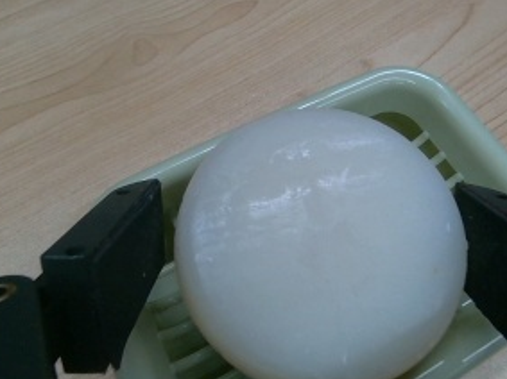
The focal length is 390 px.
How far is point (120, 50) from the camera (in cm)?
17.1
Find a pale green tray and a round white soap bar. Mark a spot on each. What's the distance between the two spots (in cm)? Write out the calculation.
Pale green tray: pixel (183, 374), depth ≈ 10.0 cm
Round white soap bar: pixel (321, 245), depth ≈ 7.2 cm
Offset across the image ≈ 5.0 cm
Depth offset = 10.0 − 7.2 = 2.8 cm
Straight-line distance = √(offset across the image² + depth offset²) = √(5.0² + 2.8²) = 5.7 cm
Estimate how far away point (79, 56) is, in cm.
16.9
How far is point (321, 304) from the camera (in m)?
0.069
